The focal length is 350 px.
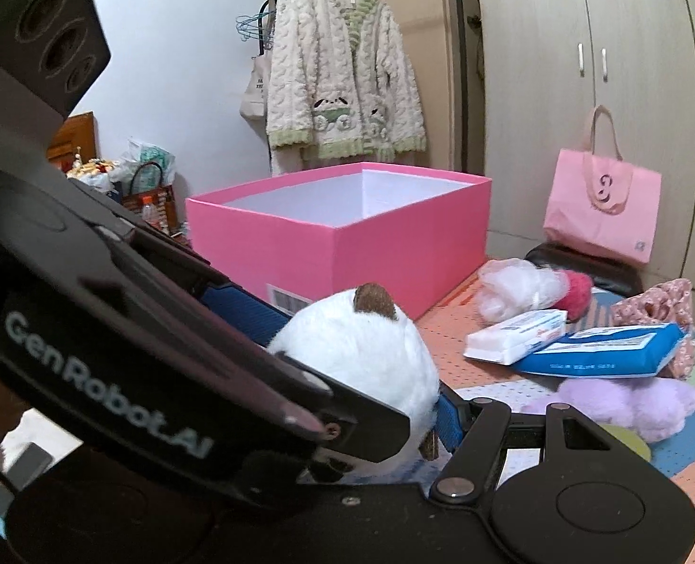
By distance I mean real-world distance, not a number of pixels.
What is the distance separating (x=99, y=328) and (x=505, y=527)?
0.06m

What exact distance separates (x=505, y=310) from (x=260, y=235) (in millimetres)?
201

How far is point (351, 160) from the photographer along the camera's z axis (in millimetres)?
1107

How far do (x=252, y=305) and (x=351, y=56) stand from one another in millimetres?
1093

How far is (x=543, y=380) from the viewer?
0.23 meters

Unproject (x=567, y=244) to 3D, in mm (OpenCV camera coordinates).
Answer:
(600, -113, 831)

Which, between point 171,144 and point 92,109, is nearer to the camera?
point 92,109

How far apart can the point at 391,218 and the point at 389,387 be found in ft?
0.52

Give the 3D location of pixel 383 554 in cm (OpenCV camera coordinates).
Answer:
(0.5, 3.8, 3.8)

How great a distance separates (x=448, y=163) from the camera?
123.0cm

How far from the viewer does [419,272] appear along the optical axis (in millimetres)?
295

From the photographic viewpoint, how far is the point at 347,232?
0.21 meters

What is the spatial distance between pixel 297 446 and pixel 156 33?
1.62m

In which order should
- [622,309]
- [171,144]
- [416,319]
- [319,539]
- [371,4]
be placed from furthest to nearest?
[171,144] → [371,4] → [416,319] → [622,309] → [319,539]

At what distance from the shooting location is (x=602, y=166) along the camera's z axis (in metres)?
0.73

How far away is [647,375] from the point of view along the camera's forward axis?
0.436 ft

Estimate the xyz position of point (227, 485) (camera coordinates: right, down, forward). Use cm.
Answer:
(-1.8, 3.1, 4.5)

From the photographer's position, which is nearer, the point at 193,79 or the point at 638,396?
the point at 638,396

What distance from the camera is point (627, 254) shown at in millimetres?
684

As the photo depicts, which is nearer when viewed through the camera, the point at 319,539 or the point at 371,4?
the point at 319,539

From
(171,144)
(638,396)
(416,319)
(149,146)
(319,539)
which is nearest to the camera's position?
(319,539)

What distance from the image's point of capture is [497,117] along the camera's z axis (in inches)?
37.18

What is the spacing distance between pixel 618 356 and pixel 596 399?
2.8cm
